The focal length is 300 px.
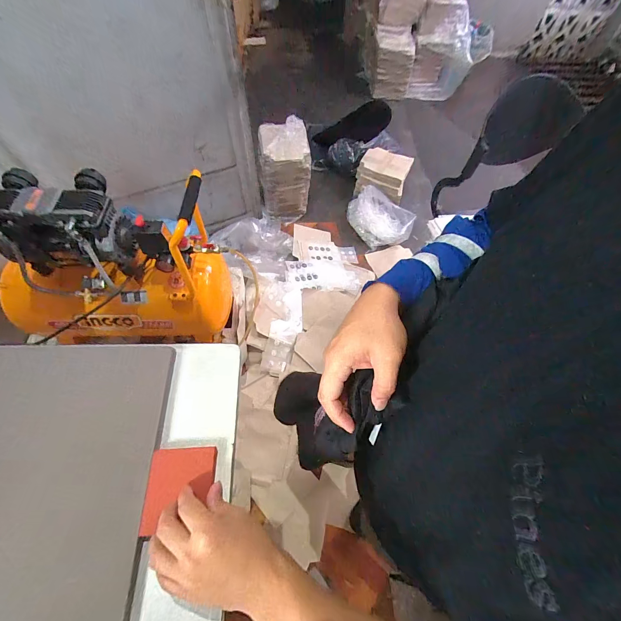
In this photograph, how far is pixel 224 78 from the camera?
3.569ft

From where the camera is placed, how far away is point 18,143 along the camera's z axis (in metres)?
0.984

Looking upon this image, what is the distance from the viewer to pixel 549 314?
0.281m

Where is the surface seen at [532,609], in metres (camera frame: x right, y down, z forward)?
(0.114, 0.154, 0.156)

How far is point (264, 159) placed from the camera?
151.3cm

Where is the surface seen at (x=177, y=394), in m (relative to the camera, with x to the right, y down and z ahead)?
(-0.196, 0.124, 0.449)

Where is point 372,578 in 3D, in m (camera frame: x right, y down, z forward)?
(0.215, 0.923, 1.047)

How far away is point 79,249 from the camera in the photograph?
0.768 metres

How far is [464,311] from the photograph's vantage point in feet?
1.040

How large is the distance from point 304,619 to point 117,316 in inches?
36.57

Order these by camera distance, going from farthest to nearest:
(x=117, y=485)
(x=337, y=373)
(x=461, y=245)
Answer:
(x=117, y=485) → (x=461, y=245) → (x=337, y=373)

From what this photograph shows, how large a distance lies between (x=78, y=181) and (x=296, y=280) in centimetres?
95.8

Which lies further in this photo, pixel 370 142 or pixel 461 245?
pixel 370 142

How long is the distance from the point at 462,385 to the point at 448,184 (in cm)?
95.4

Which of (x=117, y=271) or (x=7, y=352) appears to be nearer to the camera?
(x=7, y=352)

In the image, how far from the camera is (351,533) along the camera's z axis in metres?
1.101

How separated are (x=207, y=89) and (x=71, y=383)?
1071 mm

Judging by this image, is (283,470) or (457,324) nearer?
(457,324)

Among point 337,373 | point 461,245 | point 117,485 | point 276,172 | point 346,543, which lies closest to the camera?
point 337,373

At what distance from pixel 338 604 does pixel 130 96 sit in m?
1.352

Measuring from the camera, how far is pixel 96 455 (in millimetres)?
418

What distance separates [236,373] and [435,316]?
11.81 inches

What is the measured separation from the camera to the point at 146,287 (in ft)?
3.038
